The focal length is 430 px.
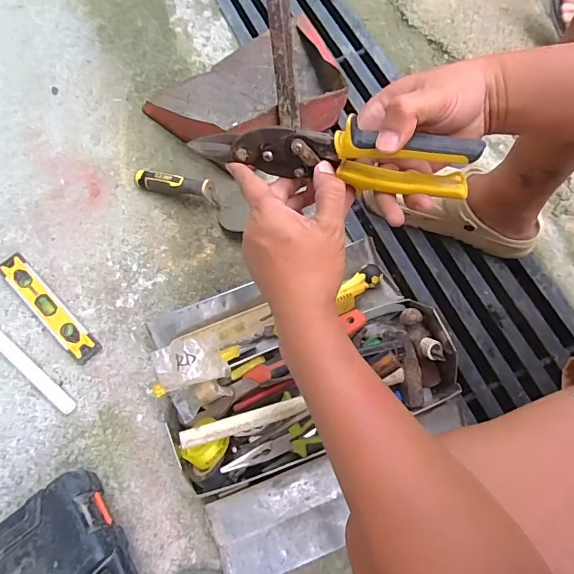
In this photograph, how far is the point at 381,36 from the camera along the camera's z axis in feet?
2.876

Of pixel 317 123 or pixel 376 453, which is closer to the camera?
pixel 376 453

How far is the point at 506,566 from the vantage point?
244 millimetres

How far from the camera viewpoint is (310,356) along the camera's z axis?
1.030ft

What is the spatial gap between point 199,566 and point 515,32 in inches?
45.24

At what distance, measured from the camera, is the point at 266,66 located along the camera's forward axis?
82.6 cm

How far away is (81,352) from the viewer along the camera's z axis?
0.627 m

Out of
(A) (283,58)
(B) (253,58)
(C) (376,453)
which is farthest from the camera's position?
(B) (253,58)

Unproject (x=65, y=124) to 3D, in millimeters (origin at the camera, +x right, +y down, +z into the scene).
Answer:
(-407, -297, 791)

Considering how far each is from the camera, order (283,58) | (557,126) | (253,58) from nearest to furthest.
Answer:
(557,126), (283,58), (253,58)

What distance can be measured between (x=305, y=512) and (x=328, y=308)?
0.365 metres

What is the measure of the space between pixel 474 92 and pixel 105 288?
58.1cm

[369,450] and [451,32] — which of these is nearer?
[369,450]

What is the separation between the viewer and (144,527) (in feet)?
1.828

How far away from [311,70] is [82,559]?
834 mm

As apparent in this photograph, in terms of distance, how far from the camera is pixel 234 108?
802 mm

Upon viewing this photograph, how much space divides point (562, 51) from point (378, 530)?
1.217 feet

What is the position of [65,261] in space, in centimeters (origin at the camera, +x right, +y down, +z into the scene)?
(-36.0, -4.2, 69.7)

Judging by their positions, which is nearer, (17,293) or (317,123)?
(17,293)

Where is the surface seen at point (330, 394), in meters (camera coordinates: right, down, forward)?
(0.032, 0.078, 0.307)

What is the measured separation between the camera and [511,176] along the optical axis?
1.920ft

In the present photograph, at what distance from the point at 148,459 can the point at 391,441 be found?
417 mm

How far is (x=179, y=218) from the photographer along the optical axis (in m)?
0.730
